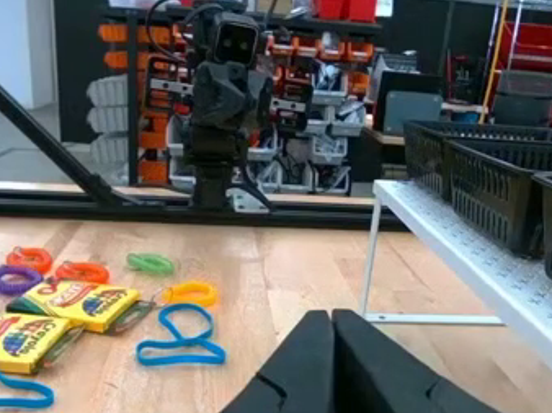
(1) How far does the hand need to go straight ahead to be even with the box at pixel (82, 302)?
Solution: The box at pixel (82, 302) is 13.1 in ahead.
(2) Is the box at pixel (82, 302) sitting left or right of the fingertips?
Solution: My answer: left.
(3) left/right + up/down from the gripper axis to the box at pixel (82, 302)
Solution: You'd move 7.4 in to the left and 6.6 in down.
